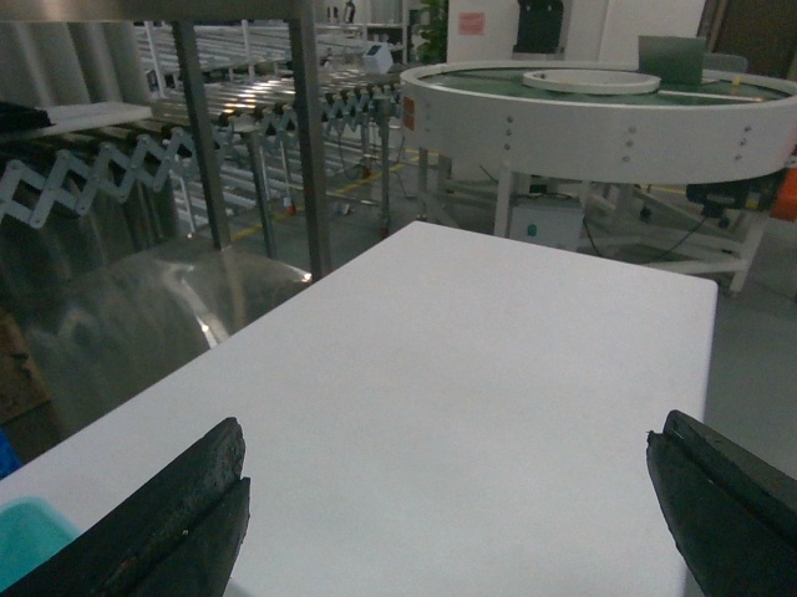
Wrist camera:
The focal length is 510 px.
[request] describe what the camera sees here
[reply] A mostly bare white tabletop seen between two dark gripper fingers, with a roller conveyor on the left and a round white-sided machine with a green top behind it.
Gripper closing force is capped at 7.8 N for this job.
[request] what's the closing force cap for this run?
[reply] The closing force is capped at 7.8 N.
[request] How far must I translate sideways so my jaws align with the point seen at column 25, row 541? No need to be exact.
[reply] 22 centimetres to the left
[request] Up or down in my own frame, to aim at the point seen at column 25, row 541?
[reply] Down
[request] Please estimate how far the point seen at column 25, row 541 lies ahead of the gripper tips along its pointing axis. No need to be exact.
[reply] 10 centimetres
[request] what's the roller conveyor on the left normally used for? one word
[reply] Transporting
